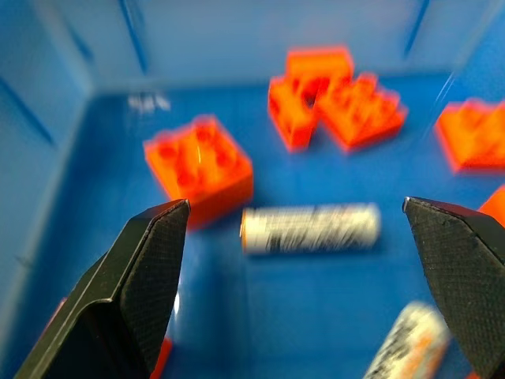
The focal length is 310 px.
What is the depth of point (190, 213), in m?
0.118
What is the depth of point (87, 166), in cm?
14.4
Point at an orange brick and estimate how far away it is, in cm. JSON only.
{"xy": [200, 166], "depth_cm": 12.1}
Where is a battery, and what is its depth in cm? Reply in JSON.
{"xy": [321, 228], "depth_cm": 11.4}
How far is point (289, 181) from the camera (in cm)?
13.9
